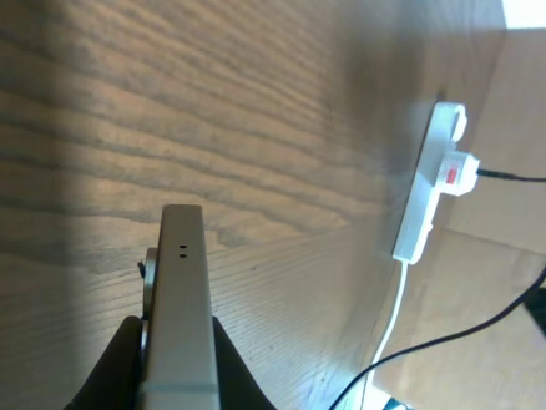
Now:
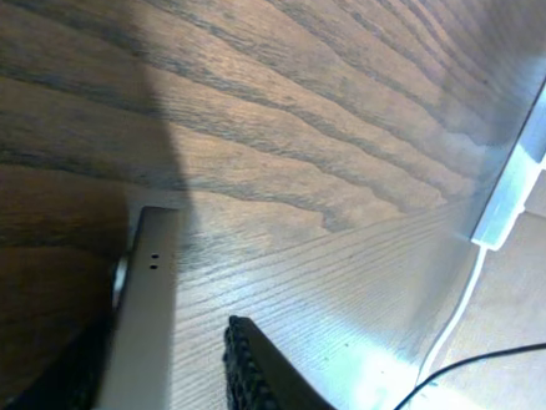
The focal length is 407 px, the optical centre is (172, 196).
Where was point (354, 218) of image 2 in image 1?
[249, 236]
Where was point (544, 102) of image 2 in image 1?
[430, 137]
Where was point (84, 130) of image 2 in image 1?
[19, 181]
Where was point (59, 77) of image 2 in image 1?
[2, 153]
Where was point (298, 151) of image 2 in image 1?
[183, 187]
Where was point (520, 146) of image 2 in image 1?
[419, 173]
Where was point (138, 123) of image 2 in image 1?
[55, 175]
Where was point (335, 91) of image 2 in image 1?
[208, 144]
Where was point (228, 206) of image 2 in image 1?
[130, 226]
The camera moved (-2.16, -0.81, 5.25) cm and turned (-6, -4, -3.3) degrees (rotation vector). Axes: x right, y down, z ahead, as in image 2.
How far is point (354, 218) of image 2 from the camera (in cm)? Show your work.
Match in image 1: (249, 236)
Lens distortion: small
Without the rotation = (249, 236) rotated by (6, 4, 3.3) degrees = (277, 199)
Parallax in x = 277 - 354 = -77 px
Pixels from centre = 277 - 172 = 105 px
Depth = (focal length * move right - pixels from centre * move ahead) / parallax = (407 * (-2.16) - 105 * 5.25) / (-77) = (-879.12 - 551.25) / (-77) = -1430.37 / (-77) = 18.6 cm
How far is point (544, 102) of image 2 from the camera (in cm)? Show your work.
Match in image 1: (430, 137)
Lens distortion: small
Without the rotation = (430, 137) rotated by (6, 4, 3.3) degrees = (482, 106)
Parallax in x = 482 - 544 = -62 px
Pixels from centre = 482 - 172 = 310 px
Depth = (focal length * move right - pixels from centre * move ahead) / parallax = (407 * (-2.16) - 310 * 5.25) / (-62) = (-879.12 - 1627.5) / (-62) = -2506.62 / (-62) = 40.4 cm
